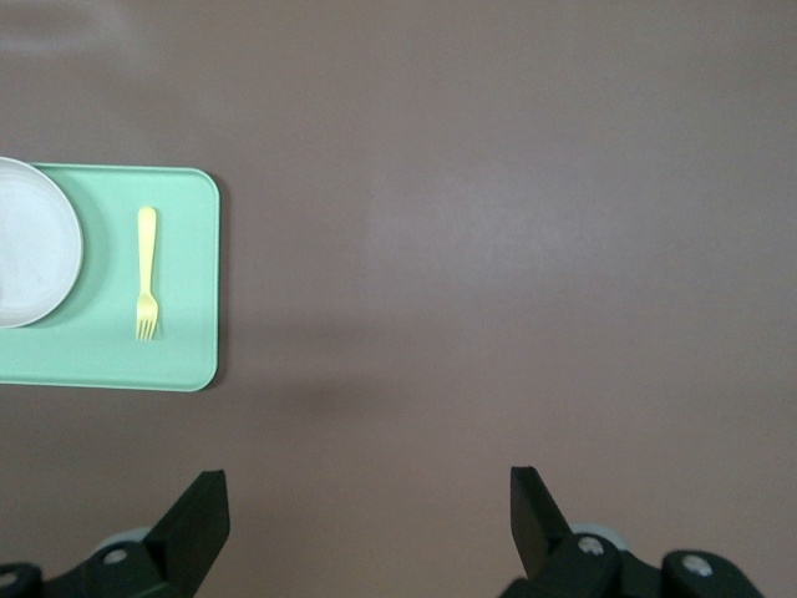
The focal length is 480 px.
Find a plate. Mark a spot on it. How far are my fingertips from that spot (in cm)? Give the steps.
Where the fingertips would meet: pixel (369, 476), depth ≈ 16.4 cm
Plate: pixel (31, 243), depth ≈ 57.3 cm
Forward = object depth - fingertip depth = 57.3 - 16.4 = 40.9 cm
Right of the fingertips ≈ -43.4 cm
Down from the fingertips ≈ -12.9 cm
Distance = sqrt(forward^2 + right^2 + down^2) = sqrt(40.9^2 + (-43.4)^2 + (-12.9)^2) = 61.0 cm
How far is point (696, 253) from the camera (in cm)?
56.4
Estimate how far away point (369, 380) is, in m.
0.58
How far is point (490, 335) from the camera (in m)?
0.58
